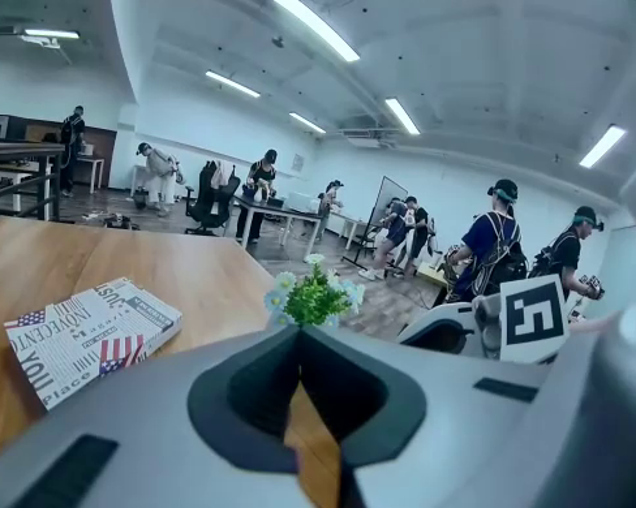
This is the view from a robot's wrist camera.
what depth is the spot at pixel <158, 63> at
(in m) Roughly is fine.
2.13 meters
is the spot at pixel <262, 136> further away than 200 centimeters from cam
yes
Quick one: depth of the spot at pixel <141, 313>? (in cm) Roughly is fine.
25 centimeters
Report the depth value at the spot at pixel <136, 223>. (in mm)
2076 millimeters
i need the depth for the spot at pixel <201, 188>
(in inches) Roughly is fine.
77 inches
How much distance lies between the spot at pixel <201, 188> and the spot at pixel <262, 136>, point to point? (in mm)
3328 millimeters
